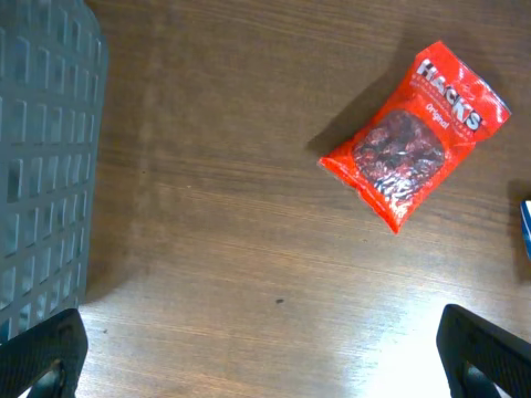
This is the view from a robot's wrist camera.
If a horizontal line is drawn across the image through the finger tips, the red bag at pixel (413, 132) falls above it.
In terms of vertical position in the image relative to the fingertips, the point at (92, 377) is further down.
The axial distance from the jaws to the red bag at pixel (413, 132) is 272 millimetres.
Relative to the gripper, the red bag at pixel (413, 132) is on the right.
